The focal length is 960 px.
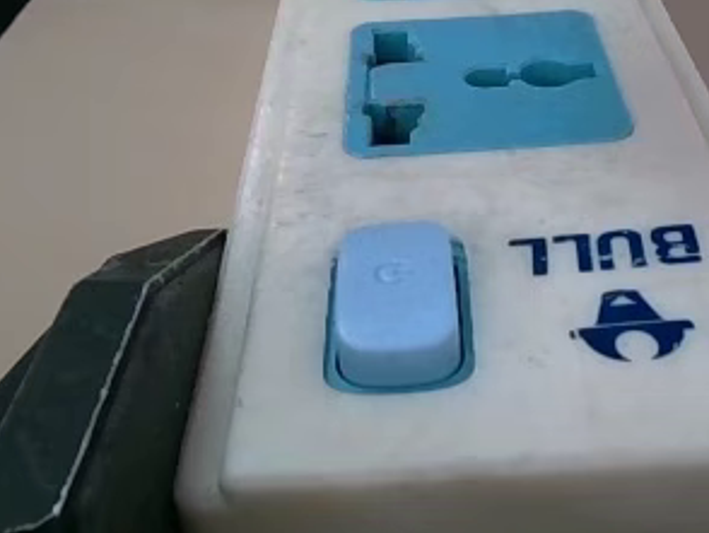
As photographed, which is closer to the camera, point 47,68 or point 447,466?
point 447,466

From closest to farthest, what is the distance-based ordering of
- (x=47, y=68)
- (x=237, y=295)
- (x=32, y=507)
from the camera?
(x=32, y=507)
(x=237, y=295)
(x=47, y=68)

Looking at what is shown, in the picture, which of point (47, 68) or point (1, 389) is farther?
point (47, 68)

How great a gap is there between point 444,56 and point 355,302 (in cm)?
5.2

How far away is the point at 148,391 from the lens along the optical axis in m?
0.07

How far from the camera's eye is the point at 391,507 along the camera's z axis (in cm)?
7.3

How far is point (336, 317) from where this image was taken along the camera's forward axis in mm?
80

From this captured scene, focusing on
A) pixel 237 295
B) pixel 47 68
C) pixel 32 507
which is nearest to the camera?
pixel 32 507

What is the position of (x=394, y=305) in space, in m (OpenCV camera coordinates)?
(0.003, 0.003, 0.080)

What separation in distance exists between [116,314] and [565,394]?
1.38 inches

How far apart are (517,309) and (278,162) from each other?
36mm

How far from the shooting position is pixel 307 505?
0.07m

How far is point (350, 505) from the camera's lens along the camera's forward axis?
7.3 centimetres

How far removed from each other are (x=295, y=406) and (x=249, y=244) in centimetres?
2.2

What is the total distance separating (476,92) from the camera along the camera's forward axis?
0.11 meters

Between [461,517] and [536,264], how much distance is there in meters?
0.02

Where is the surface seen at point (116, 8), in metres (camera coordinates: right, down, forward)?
(-0.061, -0.066, 0.243)

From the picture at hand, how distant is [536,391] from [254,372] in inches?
0.91

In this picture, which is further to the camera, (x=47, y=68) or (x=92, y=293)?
(x=47, y=68)

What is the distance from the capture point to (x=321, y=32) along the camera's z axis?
132 millimetres

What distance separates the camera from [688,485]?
70 millimetres

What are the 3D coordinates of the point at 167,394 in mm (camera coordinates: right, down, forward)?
(-14, 10, 75)

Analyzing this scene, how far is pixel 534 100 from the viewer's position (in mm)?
111
